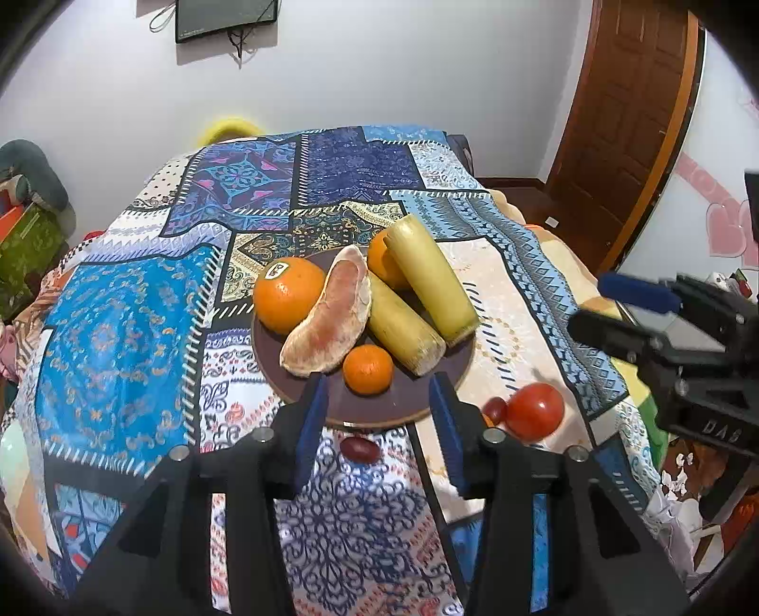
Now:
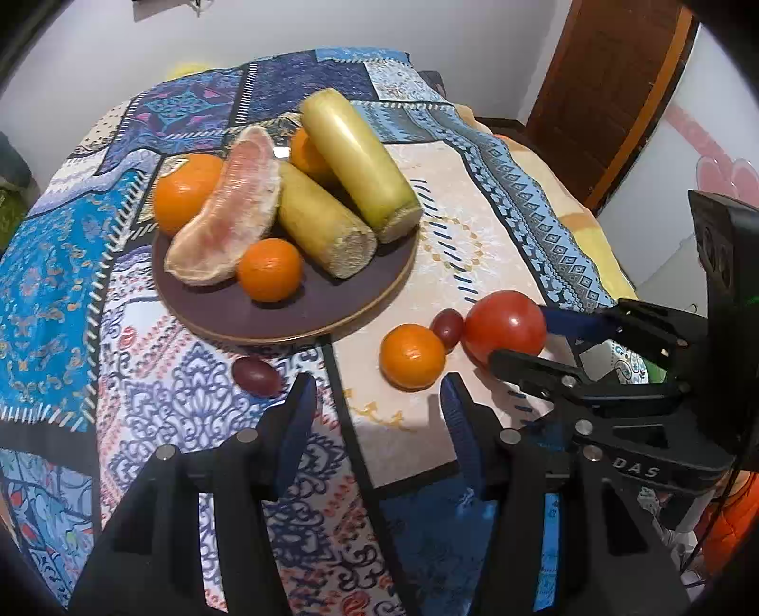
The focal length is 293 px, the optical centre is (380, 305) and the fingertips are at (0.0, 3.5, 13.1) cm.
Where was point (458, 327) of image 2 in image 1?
[502, 410]
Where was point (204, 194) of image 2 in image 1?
[308, 300]
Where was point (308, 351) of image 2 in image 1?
[397, 430]
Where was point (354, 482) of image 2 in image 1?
[432, 520]
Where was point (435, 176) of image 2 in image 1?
[481, 278]
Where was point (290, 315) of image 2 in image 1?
[384, 404]
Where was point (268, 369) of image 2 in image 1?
[370, 445]
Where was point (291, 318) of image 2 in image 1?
[385, 407]
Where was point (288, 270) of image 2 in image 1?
[384, 373]
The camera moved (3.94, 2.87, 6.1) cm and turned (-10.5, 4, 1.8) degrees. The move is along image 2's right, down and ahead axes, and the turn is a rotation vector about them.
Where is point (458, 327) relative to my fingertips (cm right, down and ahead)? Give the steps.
Same point in image 1: (502, 410)
Lens distortion: too large to triangulate
Depth ~ 16.4 cm
Right of the camera = (x - centre x) * depth / focal length = (458 - 380) * 16.4 / 293 = 4.4 cm
Down from the camera = (y - centre y) * depth / focal length = (327 - 305) * 16.4 / 293 = 1.2 cm
Offset = (right, down, depth) - fingertips = (4.4, 1.2, 16.4) - (0.0, 3.5, 13.1) = (4.4, -2.3, 3.3) cm
Would the fingertips close on that exact spot? no
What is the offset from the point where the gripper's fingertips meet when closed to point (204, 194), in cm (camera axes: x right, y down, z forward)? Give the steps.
Same point in image 1: (308, 300)
Lens distortion: too large to triangulate
Depth ~ 14.8 cm
Right of the camera ~ -11.0 cm
Down from the camera ~ -7.0 cm
Offset = (right, down, depth) - fingertips = (-11.0, -7.0, 14.8) - (0.0, 3.5, 13.1) = (-11.0, -10.5, 1.7) cm
Would the fingertips close on that exact spot? no
